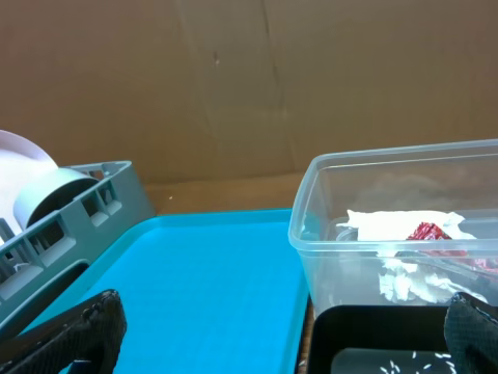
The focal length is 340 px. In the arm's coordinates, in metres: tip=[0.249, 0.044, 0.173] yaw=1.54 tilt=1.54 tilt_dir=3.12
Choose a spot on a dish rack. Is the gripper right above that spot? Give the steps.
Dish rack: pixel (24, 270)
Where the gripper would land: below the picture
Gap right in the picture ≈ -0.323 m
Gap up in the picture ≈ 0.225 m
Picture right, in the arm's axes = (cos(yaw), sin(yaw)) = (cos(1.54), sin(1.54)) = (0.031, 1.000)
Picture up, in the arm's axes = (-sin(yaw), cos(yaw)) = (-1.000, 0.031)
Move = gap right × picture right + gap up × picture up = -0.323 × (0.031, 1.000) + 0.225 × (-1.000, 0.031) = (-0.235, -0.316) m
New position = tip + move = (0.249, 0.044) + (-0.235, -0.316) = (0.014, -0.272) m
Distance to move = √((-0.235)² + (-0.316)²) = 0.394 m
Lined up (within 0.02 m)? 0.394 ≥ 0.02, so no
